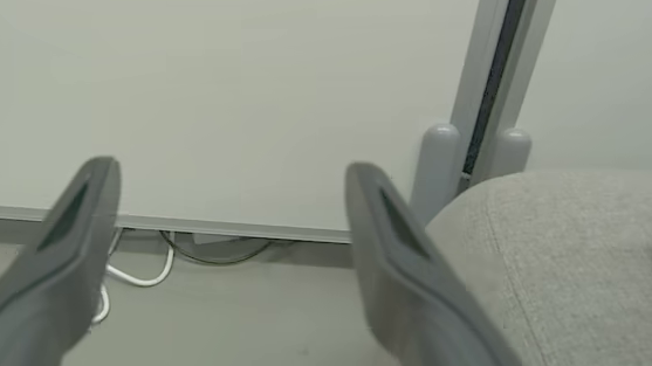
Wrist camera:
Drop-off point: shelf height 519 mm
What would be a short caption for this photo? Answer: Gripper facing a white panel
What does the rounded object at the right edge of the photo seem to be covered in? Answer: It seems to be covered in a woven fabric.
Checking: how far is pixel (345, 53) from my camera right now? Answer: 62.1 cm
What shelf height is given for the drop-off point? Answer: 519 mm
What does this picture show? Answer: Two grey gripper fingers point toward a large white panel, with cables on the floor beneath it and a rounded grey fabric object on the right.
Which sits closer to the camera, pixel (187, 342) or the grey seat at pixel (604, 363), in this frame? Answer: the grey seat at pixel (604, 363)
